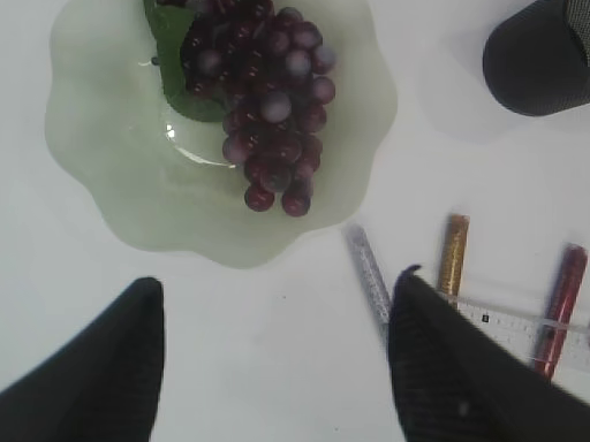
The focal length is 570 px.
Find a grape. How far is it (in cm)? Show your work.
Pixel: (258, 198)
Endpoints: (245, 192), (270, 205)
Span in the image = √((270 − 245)² + (205 − 192)²) = 28 px
Actual span ≈ 1.7 cm
Distance = focal length × actual span ÷ span in the image = 570 × 1.7 ÷ 28 = 34.6 cm
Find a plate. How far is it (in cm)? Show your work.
Pixel: (166, 191)
Endpoints: (52, 84), (395, 107)
Span in the image = √((395 − 52)² + (107 − 84)²) = 344 px
Actual span ≈ 21.3 cm
Distance = focal length × actual span ÷ span in the image = 570 × 21.3 ÷ 344 = 35.3 cm
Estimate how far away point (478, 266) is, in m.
0.415
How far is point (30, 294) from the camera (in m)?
0.386
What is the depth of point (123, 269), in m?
0.393
